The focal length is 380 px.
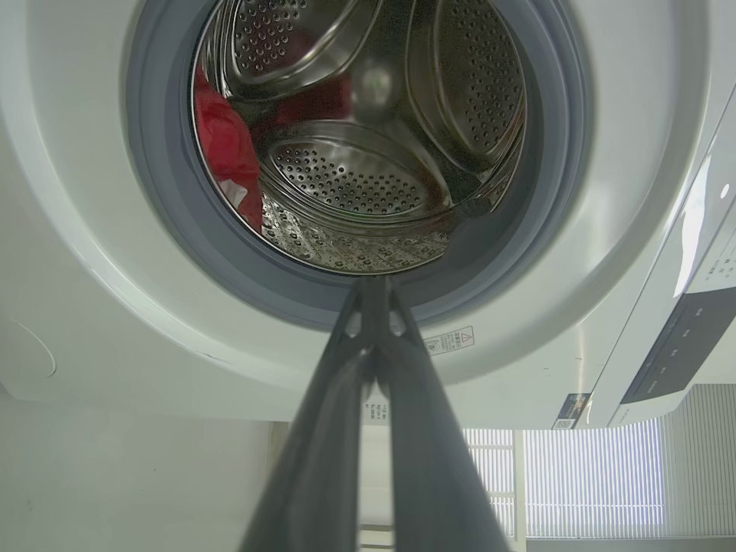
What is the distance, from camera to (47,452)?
0.567m

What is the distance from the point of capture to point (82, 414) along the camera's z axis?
0.632m

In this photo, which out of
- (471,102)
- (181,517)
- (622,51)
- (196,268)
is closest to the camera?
(622,51)

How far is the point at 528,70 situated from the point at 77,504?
0.864 metres

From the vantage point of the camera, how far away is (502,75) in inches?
21.86

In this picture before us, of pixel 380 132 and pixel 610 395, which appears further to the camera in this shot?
pixel 380 132

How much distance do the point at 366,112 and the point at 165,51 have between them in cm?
42.4

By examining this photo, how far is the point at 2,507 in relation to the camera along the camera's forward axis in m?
0.495

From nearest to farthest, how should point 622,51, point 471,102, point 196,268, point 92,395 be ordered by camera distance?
point 622,51
point 196,268
point 92,395
point 471,102

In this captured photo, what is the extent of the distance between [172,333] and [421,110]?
1.628ft

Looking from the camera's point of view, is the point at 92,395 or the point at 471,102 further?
the point at 471,102

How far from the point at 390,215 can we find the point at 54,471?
0.700m

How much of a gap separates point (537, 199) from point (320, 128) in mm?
476

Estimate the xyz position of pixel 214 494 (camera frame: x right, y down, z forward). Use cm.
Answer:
(-44.3, 62.8, 109.7)

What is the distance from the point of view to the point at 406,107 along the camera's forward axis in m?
0.622

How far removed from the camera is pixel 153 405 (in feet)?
1.510

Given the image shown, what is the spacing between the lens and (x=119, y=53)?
259mm

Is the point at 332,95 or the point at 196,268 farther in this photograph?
the point at 332,95

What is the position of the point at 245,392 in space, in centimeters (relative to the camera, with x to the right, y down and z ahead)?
(-13.7, 13.1, 42.7)

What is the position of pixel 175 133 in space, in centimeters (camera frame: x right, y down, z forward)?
(-16.4, -12.1, 32.0)

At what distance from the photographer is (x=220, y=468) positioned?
113.1cm

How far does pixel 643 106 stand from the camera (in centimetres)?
24.8

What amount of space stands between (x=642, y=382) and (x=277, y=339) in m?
0.392
